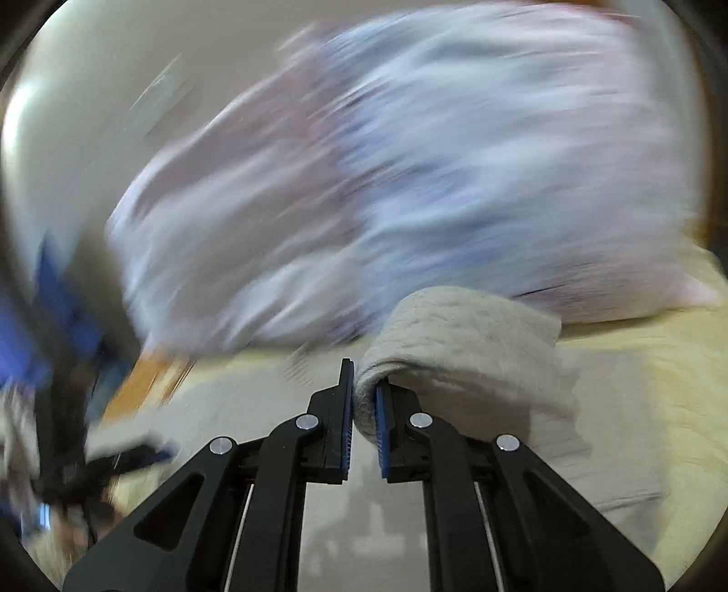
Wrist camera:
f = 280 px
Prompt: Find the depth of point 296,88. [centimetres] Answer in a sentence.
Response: In this image, the depth of point 296,88 is roughly 24.9 cm.

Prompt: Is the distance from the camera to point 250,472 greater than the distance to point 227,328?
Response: Nope

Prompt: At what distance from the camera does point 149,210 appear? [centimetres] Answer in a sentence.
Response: The z-distance from the camera to point 149,210 is 30.4 cm.

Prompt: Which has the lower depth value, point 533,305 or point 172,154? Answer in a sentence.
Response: Of point 533,305 and point 172,154, nearest the camera position is point 533,305.

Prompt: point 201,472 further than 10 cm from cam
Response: Nope

